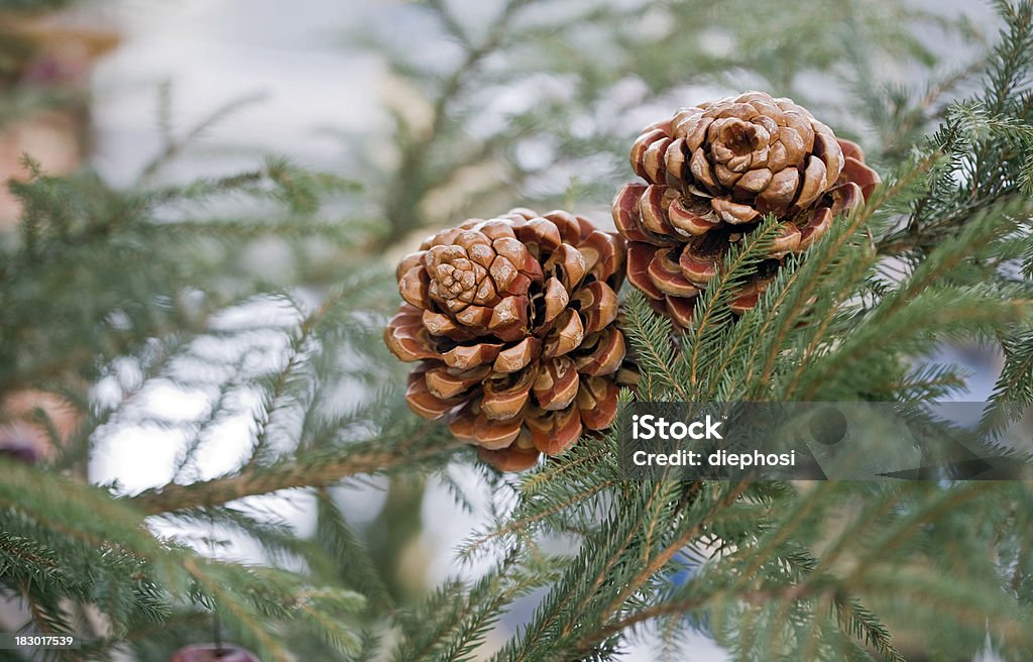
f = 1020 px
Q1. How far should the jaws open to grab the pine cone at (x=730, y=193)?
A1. 6.1 cm

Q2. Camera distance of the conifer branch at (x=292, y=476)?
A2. 32.8 cm

